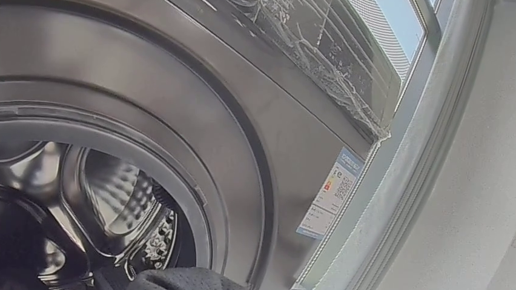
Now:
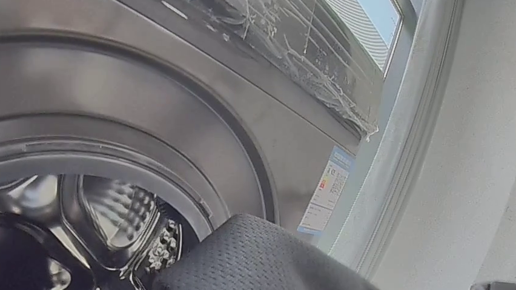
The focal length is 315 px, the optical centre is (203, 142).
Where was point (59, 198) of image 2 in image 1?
[59, 177]
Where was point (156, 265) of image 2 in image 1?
[152, 256]
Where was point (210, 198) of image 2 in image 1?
[206, 186]
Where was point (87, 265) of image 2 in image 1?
[83, 249]
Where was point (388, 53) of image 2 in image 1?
[409, 68]
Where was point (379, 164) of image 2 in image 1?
[390, 179]
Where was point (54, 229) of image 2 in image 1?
[53, 208]
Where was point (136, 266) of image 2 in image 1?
[132, 255]
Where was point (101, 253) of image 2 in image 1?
[98, 239]
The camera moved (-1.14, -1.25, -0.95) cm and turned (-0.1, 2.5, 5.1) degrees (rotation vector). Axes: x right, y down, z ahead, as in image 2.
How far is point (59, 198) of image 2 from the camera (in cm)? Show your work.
Same point in image 1: (59, 177)
Lens distortion: too large to triangulate
Estimated depth ~ 48.5 cm
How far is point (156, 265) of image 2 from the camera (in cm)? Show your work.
Same point in image 1: (152, 256)
Lens distortion: too large to triangulate
Estimated depth ~ 56.8 cm
